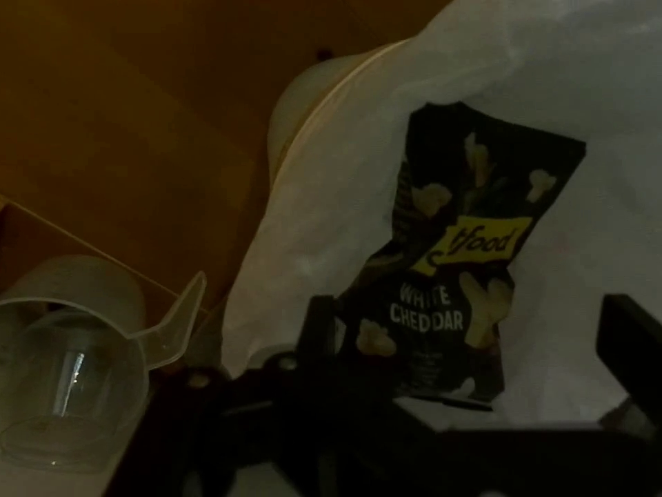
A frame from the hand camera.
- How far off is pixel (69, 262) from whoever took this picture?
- Roughly 44.8 centimeters.
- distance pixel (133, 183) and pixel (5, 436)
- Roughly 21.4 centimeters.
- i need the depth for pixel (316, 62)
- Roughly 45.0 centimeters.
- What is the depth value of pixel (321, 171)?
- Roughly 17.3 centimeters.
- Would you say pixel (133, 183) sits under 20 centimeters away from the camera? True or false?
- False.
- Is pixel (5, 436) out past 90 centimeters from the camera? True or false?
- False.
